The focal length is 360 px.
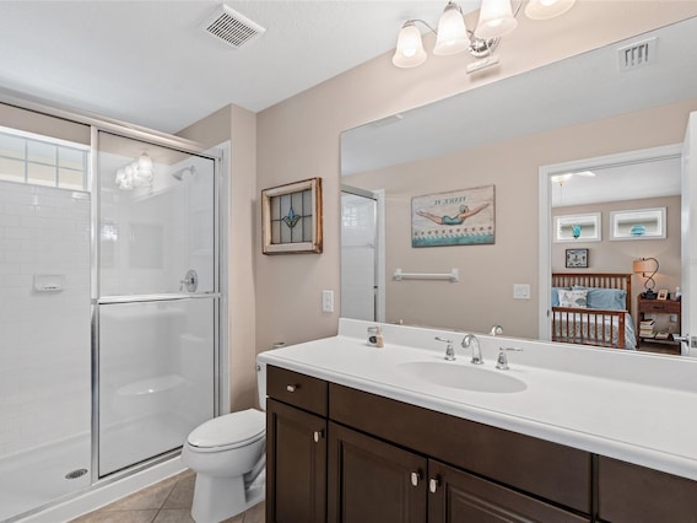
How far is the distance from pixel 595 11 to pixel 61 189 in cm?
307

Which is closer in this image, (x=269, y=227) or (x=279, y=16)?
(x=279, y=16)

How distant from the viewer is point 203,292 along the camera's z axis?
8.12 feet

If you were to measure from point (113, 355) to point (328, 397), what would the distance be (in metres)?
1.57

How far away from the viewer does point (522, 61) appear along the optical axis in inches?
57.5

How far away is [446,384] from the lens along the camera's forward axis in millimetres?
1450

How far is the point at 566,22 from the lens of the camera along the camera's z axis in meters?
1.36

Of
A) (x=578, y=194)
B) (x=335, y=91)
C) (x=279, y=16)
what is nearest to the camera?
(x=578, y=194)

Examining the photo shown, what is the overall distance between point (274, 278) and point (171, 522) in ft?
4.64

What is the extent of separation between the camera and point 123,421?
2.18 meters

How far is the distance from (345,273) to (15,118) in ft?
6.76

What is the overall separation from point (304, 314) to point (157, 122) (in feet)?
6.19

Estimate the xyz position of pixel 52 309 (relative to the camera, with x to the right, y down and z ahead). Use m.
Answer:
(-2.00, 0.33, 2.35)

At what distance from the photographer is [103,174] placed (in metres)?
2.01

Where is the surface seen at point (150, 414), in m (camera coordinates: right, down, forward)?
(-1.30, 1.00, 2.31)

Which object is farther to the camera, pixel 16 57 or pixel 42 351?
pixel 42 351

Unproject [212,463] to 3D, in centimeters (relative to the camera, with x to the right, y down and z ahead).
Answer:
(-64, 95, 167)

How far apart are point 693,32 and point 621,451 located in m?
1.28

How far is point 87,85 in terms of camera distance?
2.11 metres

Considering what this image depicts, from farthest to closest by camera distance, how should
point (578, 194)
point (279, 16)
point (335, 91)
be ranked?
point (335, 91)
point (279, 16)
point (578, 194)

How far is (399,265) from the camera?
5.89 feet

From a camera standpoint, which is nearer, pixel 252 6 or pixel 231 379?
pixel 252 6

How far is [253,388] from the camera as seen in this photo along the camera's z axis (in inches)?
101
